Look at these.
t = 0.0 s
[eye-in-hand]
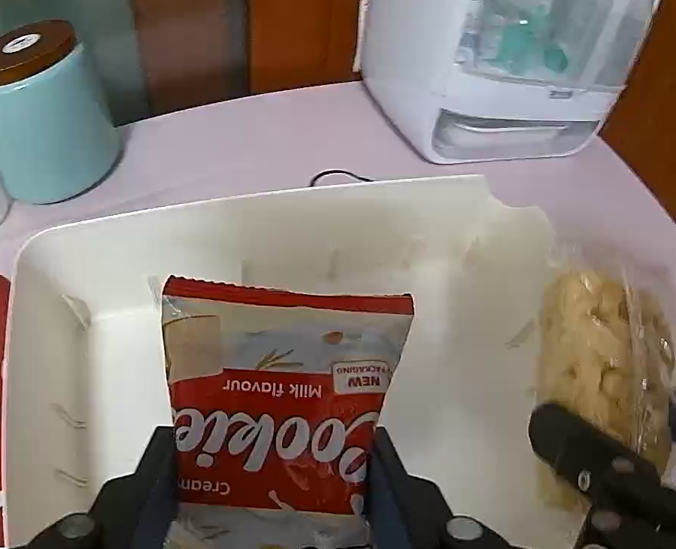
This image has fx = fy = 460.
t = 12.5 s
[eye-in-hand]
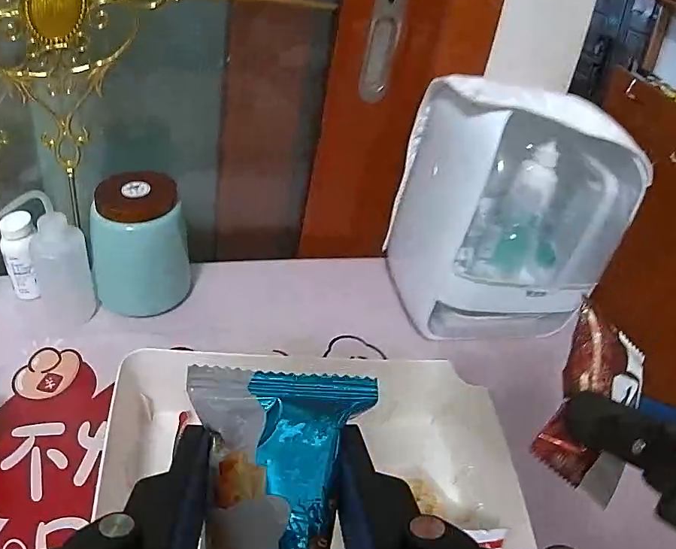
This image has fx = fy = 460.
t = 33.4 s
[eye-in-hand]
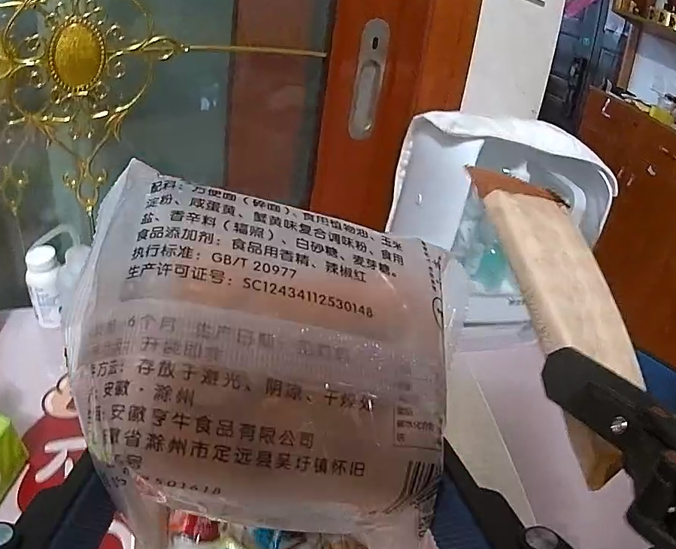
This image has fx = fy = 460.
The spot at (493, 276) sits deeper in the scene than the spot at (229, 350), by 18.8 inches.
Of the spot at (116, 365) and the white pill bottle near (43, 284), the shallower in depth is the spot at (116, 365).
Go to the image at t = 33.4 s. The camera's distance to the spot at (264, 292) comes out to 3.8 inches.
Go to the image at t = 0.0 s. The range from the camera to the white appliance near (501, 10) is 12.5 inches.
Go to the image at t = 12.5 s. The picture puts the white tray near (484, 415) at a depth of 15.3 inches.
